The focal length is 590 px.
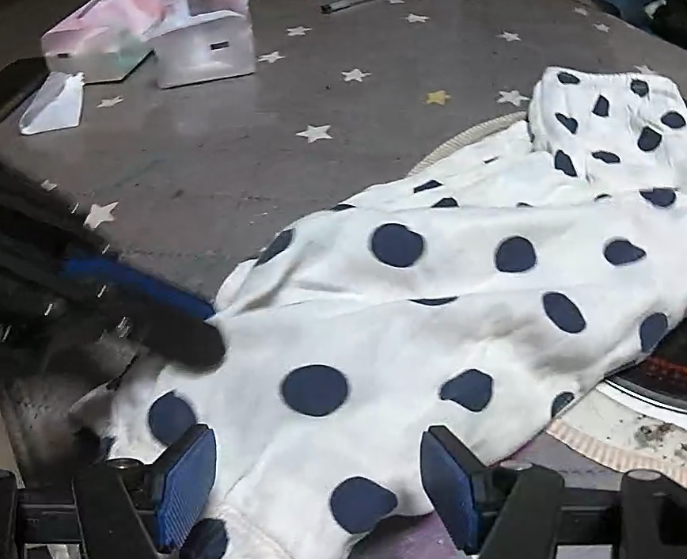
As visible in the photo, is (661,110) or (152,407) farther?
(661,110)

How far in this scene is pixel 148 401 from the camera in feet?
0.638

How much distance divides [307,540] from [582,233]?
18.5 cm

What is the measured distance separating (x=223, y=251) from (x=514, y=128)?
0.227 metres

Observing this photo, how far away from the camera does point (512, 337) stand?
22.3 centimetres

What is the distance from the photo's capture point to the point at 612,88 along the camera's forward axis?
1.382 ft

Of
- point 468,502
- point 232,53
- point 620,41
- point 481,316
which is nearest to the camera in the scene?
point 468,502

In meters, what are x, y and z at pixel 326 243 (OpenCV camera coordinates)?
(-0.007, -0.015, 0.242)

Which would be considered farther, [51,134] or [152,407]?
[51,134]

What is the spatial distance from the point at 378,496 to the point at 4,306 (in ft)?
0.415

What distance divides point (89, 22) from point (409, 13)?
12.81 inches

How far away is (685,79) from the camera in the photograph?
482 mm

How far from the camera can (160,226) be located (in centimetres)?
33.8

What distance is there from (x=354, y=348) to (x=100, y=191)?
0.811ft

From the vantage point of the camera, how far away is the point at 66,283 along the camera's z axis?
0.149 meters

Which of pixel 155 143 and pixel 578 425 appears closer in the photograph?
pixel 578 425

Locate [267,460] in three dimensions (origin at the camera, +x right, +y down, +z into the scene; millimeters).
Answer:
(-24, 58, 182)

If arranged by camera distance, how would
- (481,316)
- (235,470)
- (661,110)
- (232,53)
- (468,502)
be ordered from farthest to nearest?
(232,53) > (661,110) > (481,316) > (235,470) > (468,502)

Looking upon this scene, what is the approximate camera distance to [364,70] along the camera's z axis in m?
0.477

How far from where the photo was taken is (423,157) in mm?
378

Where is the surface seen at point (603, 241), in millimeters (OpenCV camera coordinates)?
(123, -18, 260)

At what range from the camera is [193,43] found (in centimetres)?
45.4

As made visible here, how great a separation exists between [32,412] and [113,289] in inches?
5.05
